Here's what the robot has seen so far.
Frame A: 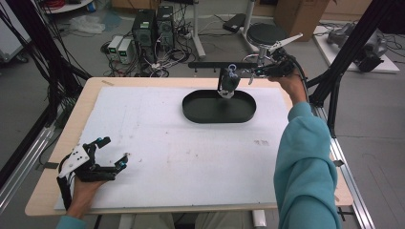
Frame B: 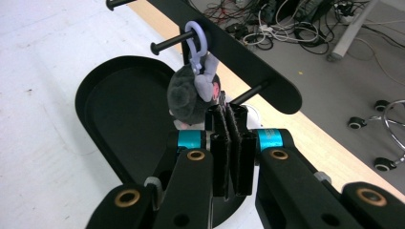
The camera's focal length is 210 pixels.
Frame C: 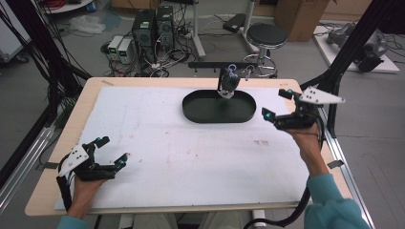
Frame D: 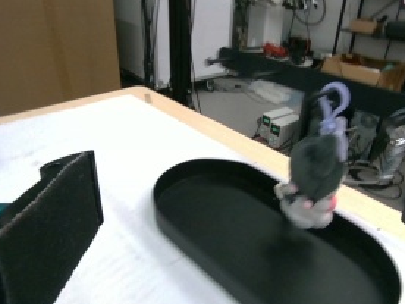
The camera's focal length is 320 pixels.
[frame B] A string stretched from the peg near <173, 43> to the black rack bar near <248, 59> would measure 54 mm.
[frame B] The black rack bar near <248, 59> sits 135 mm from the camera.
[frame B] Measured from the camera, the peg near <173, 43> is 146 mm away.
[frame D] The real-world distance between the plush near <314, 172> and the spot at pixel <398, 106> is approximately 88 mm.
